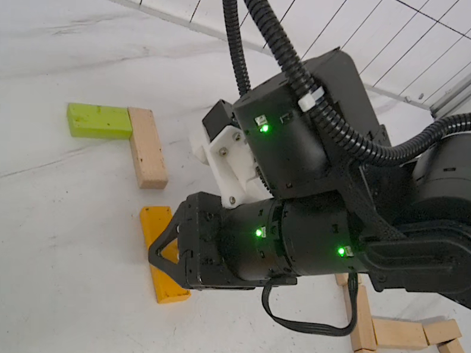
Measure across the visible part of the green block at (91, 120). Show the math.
Actual size ≈ 6.1 cm
Edges: (68, 119), (130, 123)
Size in the image = √((130 - 68)² + (123 - 119)²) = 62 px
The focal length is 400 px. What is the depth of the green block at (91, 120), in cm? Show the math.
Distance = focal length · actual size / size in the image = 400 · 6.1 / 62 = 39.4 cm
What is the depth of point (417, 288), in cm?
20.6
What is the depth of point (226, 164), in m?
0.33
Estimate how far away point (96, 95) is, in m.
0.44
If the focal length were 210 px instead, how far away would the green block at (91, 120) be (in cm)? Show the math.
Distance = focal length · actual size / size in the image = 210 · 6.1 / 62 = 20.7 cm
